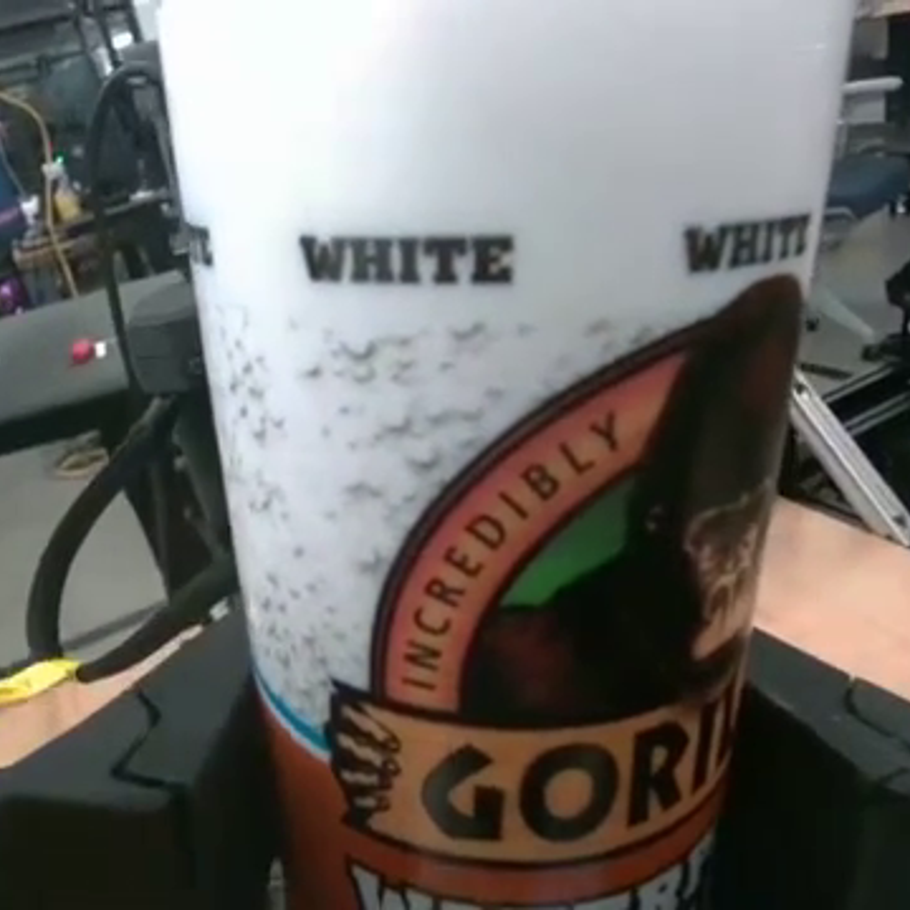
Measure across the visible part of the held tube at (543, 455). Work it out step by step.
Real span ≈ 4.3 cm
Edge pixels: (221, 455), (779, 455)
Span in pixels = 779 - 221 = 558 px
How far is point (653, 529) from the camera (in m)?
0.057
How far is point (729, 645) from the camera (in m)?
0.066
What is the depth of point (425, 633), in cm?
5.9
